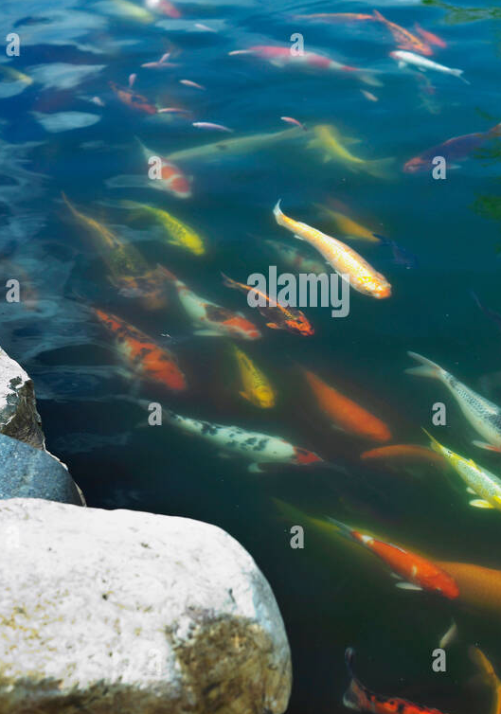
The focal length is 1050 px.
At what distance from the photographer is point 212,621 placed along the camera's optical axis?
2963 mm

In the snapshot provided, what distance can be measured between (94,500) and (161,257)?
1.81m

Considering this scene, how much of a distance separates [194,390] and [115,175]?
2130mm

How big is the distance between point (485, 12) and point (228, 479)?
5336mm

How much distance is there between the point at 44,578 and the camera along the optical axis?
301cm

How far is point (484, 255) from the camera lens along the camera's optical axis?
575 cm

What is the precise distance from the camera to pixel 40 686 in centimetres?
275

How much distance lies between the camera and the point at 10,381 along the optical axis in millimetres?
4385

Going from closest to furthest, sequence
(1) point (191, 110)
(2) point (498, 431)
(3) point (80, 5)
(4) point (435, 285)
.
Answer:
(2) point (498, 431)
(4) point (435, 285)
(1) point (191, 110)
(3) point (80, 5)

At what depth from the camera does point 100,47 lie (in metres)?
8.03

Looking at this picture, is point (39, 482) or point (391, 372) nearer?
point (39, 482)

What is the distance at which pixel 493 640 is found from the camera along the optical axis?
12.5 feet

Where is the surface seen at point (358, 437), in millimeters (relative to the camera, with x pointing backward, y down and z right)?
(-4682, 361, 483)

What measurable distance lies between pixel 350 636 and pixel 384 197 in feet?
10.2

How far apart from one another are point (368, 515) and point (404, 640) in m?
0.62

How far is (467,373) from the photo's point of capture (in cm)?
498

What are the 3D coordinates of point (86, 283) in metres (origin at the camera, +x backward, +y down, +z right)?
(-5.71, -0.40, -0.88)

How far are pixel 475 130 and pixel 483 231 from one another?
1253 millimetres

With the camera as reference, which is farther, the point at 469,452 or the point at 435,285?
the point at 435,285

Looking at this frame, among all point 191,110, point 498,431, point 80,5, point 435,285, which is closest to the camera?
point 498,431

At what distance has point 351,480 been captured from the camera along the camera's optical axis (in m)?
4.50

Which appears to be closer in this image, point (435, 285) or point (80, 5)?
point (435, 285)

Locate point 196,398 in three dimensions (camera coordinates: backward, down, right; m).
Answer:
(-4.94, 0.19, -0.25)
